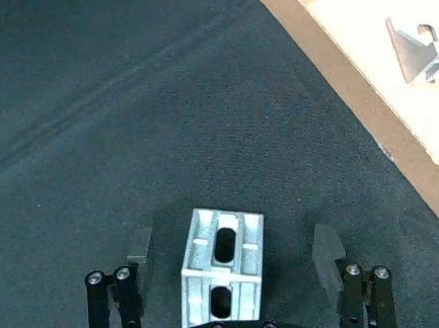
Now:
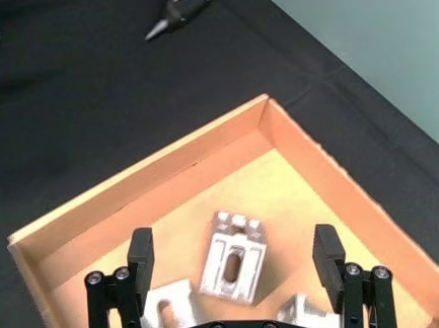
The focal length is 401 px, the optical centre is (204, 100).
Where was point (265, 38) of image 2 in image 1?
out of view
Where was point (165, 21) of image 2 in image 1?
out of view
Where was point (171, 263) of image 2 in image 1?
out of view
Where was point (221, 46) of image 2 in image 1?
out of view
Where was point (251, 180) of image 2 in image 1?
out of view
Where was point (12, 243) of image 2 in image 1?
out of view
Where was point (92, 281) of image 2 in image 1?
on the gripper
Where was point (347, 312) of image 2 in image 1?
on the gripper
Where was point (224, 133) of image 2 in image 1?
out of view
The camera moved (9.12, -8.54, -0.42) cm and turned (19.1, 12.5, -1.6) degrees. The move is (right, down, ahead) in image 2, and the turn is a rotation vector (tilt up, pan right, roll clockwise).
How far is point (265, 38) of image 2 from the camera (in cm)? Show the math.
Match in image 1: out of view, so can't triangulate
Depth by eye: about 41.3 cm
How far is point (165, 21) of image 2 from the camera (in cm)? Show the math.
Match in image 1: out of view, so can't triangulate
Depth by eye: about 38.9 cm
